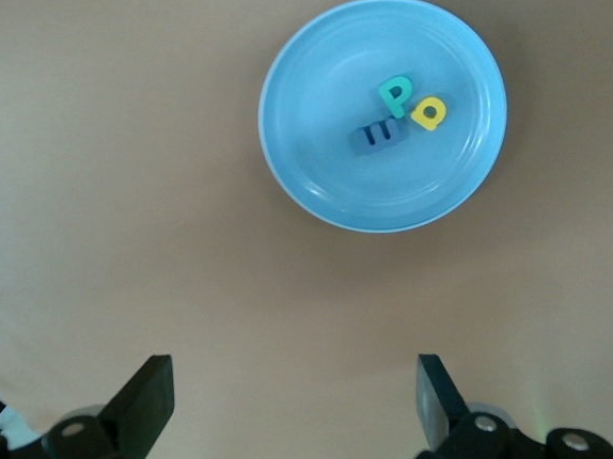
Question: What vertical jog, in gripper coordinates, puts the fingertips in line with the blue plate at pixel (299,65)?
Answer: Up: 16.0 centimetres.

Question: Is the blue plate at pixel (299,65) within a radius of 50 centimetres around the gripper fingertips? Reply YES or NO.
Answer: YES.

